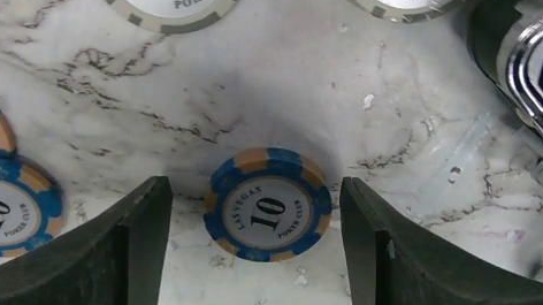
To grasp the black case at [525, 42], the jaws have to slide right.
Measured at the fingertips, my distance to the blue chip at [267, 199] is 0.006 m.
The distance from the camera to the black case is 0.105 m.
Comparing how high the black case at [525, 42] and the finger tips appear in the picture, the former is higher.
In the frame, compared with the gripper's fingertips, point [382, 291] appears lower.
